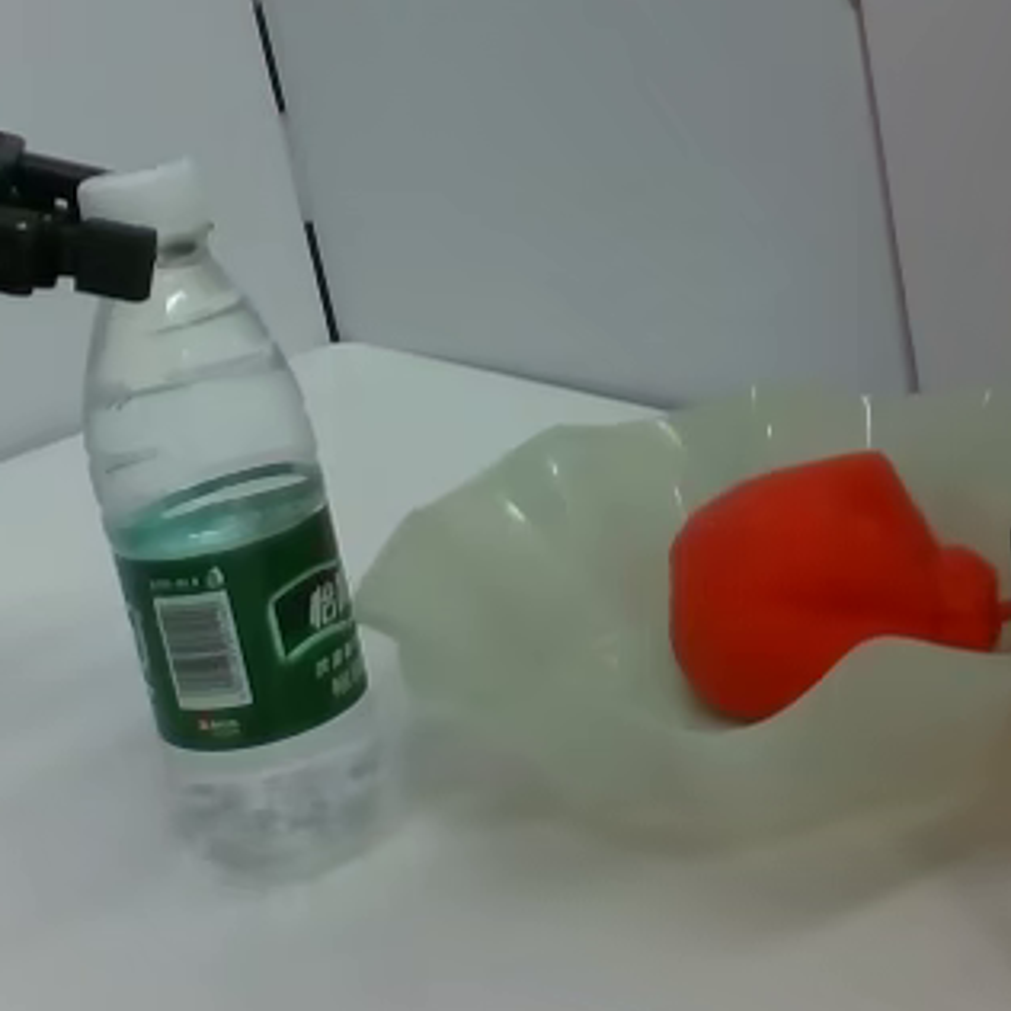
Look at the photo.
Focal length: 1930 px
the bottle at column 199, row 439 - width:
2 inches
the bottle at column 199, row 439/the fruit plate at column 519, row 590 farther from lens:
the fruit plate
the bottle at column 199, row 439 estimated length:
7 inches
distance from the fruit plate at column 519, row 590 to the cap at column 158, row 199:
7 inches
